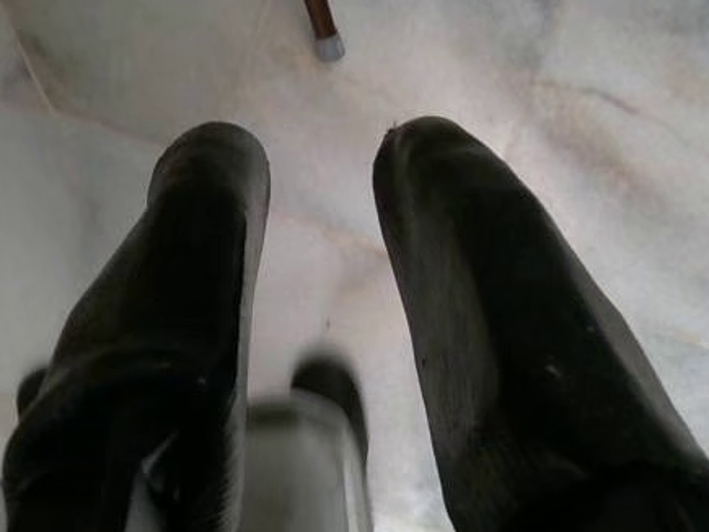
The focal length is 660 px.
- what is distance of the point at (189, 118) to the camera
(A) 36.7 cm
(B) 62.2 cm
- (B) 62.2 cm
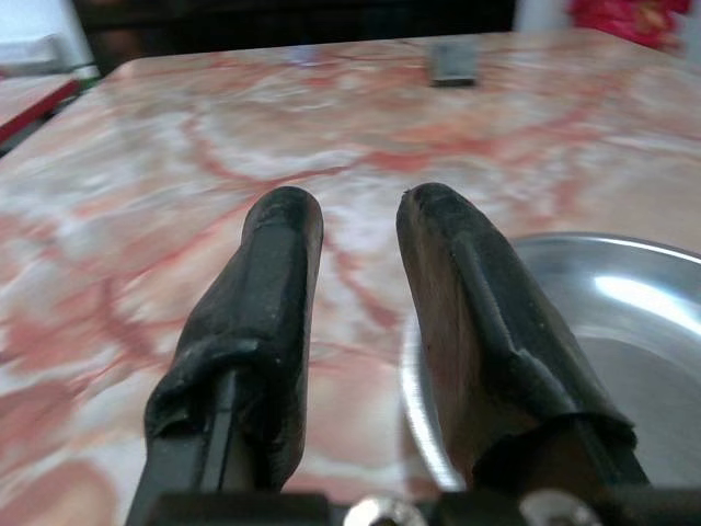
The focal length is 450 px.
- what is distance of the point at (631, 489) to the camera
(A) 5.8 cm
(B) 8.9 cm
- (A) 5.8 cm
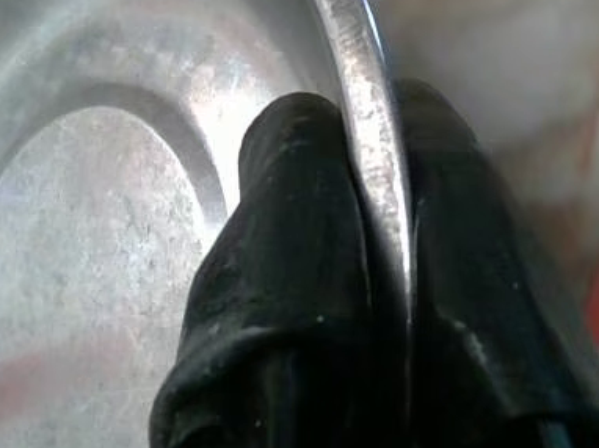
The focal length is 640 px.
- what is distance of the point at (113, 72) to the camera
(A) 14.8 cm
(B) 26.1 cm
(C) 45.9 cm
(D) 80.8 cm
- (A) 14.8 cm
